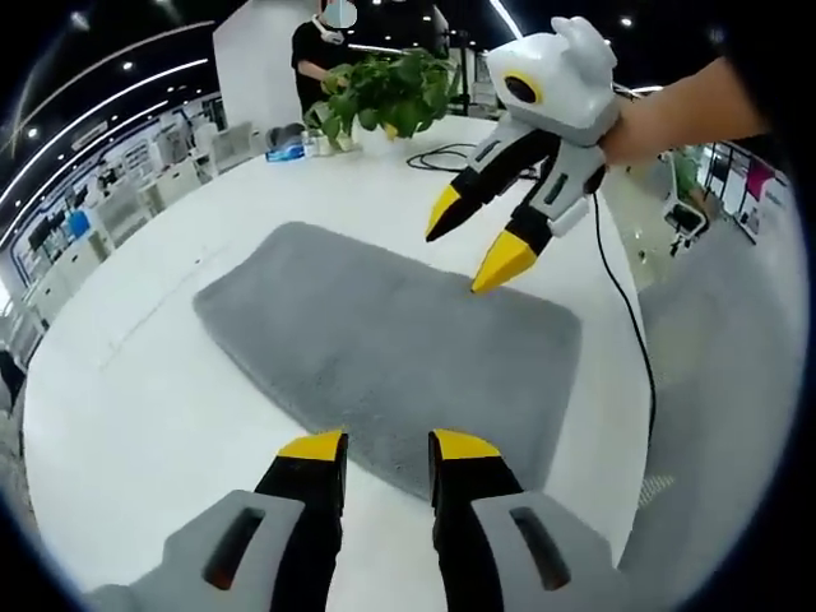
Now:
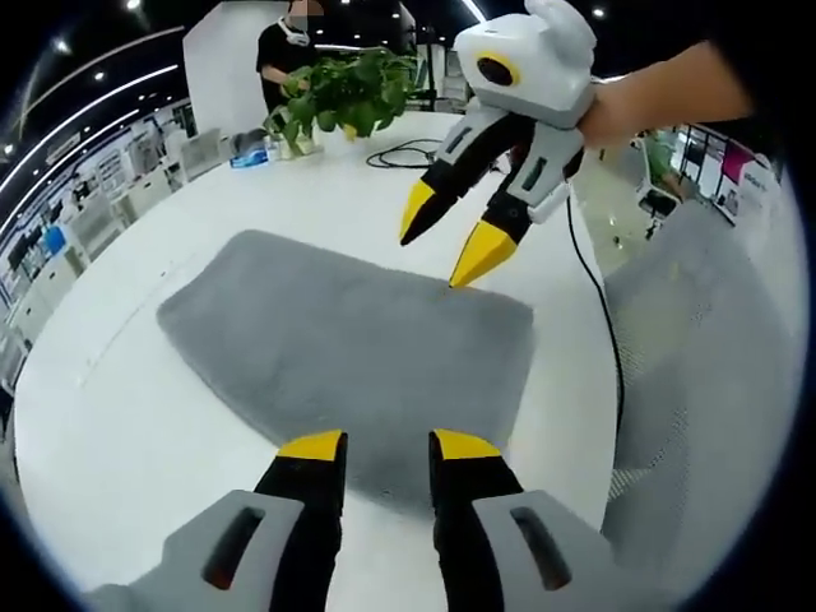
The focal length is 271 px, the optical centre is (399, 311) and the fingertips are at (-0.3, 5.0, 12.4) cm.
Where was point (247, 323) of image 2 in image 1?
[292, 314]
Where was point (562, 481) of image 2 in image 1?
[598, 487]
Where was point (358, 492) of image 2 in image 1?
[398, 485]
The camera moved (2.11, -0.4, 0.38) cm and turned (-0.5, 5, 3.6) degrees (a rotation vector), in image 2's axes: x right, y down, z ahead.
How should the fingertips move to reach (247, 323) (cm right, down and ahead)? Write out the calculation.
In image 1: (292, 314)
Lens distortion: too large to triangulate
Estimated depth ≈ 23.7 cm
Right of the camera ≈ -14.9 cm
Down from the camera ≈ 1.2 cm
Offset = (right, down, depth) - fingertips = (-14.9, 1.2, 23.7) - (-0.3, 5.0, 12.4) = (-14.6, -3.8, 11.3) cm
Would closing now pinch that exact spot? no
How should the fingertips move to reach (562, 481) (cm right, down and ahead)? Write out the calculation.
In image 1: (598, 487)
Lens distortion: too large to triangulate
Estimated depth ≈ 13.4 cm
Right of the camera ≈ 11.4 cm
Down from the camera ≈ 11.8 cm
Offset = (right, down, depth) - fingertips = (11.4, 11.8, 13.4) - (-0.3, 5.0, 12.4) = (11.7, 6.8, 1.0) cm
Would closing now pinch that exact spot? no
